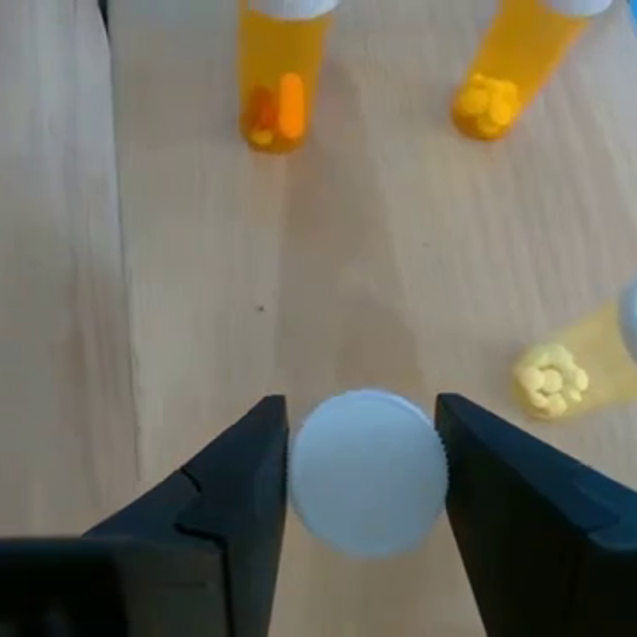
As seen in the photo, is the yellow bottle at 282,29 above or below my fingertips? above
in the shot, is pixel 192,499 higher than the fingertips no
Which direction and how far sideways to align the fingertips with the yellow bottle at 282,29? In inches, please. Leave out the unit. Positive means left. +0.7
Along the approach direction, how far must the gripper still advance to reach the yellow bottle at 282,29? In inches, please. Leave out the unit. 2.3
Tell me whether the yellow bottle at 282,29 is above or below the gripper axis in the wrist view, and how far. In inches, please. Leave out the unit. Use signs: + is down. -2.9
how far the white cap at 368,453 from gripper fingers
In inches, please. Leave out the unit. 0.7
